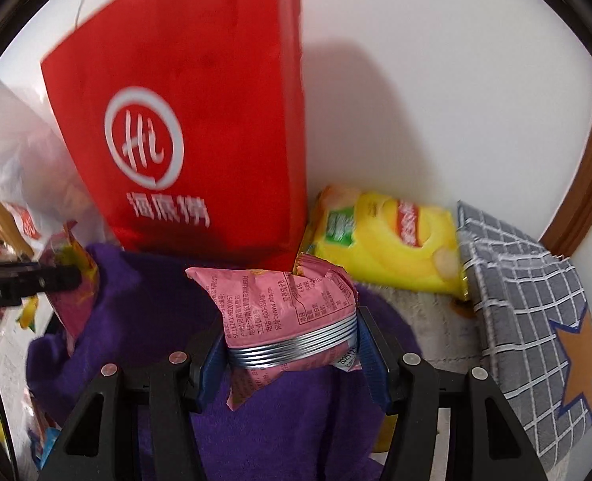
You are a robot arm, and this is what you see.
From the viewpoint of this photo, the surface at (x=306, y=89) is 220 millimetres away.
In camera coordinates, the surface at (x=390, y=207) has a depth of 241 millimetres.
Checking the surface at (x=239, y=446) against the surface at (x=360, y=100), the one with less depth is the surface at (x=239, y=446).
